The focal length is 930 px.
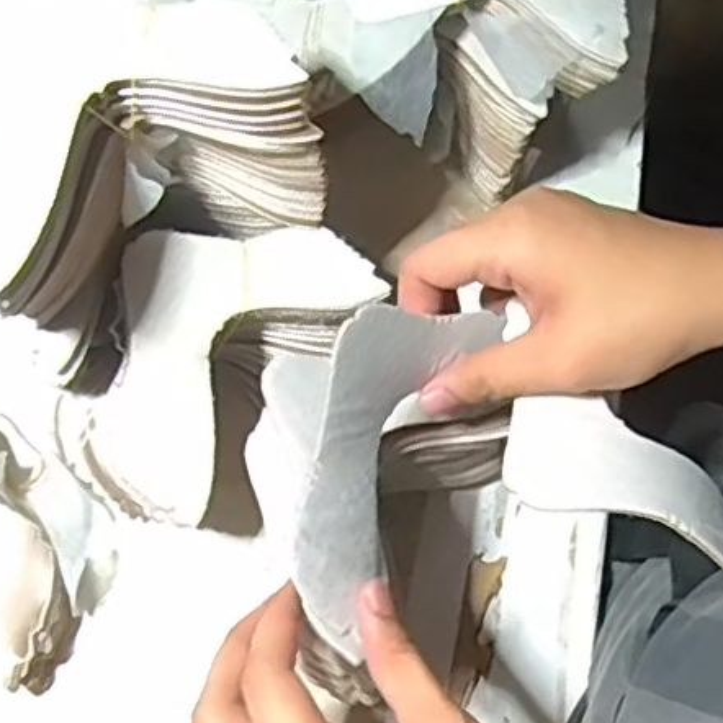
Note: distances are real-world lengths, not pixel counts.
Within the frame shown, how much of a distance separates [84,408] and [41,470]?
4.6 cm

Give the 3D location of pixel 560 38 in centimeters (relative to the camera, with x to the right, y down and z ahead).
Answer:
(9.4, -15.3, 44.1)

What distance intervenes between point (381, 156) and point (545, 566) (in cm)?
24.8

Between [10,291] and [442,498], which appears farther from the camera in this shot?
[442,498]

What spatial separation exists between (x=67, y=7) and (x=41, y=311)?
25.8cm

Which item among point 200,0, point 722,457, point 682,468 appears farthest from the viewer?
point 200,0

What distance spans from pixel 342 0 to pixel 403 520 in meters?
0.257

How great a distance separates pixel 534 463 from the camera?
13.76 inches

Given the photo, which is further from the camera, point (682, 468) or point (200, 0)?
point (200, 0)

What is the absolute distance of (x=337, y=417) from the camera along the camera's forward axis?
34.4cm

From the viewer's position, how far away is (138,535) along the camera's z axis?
1.603 ft

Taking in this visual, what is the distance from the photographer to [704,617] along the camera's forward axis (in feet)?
1.173

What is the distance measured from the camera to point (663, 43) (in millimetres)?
1581

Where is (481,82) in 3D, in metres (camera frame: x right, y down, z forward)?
(0.061, -0.142, 0.475)

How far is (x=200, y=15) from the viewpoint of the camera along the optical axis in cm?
57.6

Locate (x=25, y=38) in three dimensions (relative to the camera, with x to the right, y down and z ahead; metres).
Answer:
(-0.204, -0.196, 0.570)

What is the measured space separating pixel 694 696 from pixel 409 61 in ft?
0.979

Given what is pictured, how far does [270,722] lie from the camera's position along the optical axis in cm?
31.0

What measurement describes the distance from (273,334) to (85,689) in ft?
0.658

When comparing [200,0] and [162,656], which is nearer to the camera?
[162,656]

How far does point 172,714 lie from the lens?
0.468m

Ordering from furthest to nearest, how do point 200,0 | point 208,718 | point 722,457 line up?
1. point 200,0
2. point 722,457
3. point 208,718

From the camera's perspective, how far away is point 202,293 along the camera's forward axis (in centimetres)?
43.2
